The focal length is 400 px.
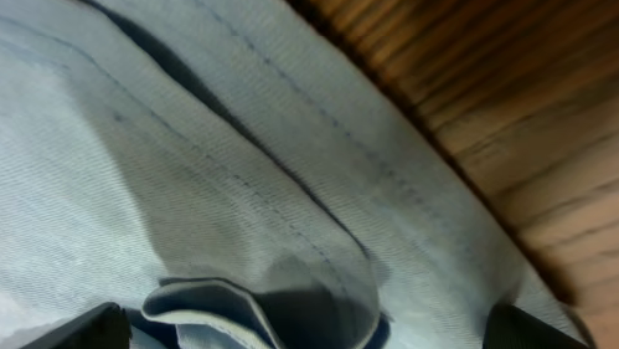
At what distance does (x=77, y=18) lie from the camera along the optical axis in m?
0.067

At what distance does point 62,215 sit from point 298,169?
0.224 feet

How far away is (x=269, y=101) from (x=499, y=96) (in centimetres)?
3.9

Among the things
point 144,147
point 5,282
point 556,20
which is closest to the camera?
point 556,20

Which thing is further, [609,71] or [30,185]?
[30,185]

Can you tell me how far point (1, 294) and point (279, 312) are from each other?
11.1cm

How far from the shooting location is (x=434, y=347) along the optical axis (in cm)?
10.7

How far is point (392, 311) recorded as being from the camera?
0.101 meters

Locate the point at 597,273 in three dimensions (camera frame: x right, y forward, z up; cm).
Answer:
(6.8, 9.4, -2.3)

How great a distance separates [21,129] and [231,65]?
0.180ft

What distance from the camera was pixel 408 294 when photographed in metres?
0.095

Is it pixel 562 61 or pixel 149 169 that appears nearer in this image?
pixel 562 61

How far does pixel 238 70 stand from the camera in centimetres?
6.8

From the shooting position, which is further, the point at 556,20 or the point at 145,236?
the point at 145,236

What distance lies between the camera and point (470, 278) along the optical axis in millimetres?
89

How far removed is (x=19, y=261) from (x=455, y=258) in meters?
0.130

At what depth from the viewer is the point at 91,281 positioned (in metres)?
0.122

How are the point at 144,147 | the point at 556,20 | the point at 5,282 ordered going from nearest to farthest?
the point at 556,20 → the point at 144,147 → the point at 5,282

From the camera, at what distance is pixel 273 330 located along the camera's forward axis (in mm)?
103

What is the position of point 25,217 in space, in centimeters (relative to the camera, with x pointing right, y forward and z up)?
(-7.8, 10.9, -1.2)

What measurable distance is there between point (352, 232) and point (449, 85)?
1.42 inches

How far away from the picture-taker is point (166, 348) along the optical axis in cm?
12.6

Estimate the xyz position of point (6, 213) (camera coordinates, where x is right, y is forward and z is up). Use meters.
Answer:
(-0.084, 0.110, -0.011)
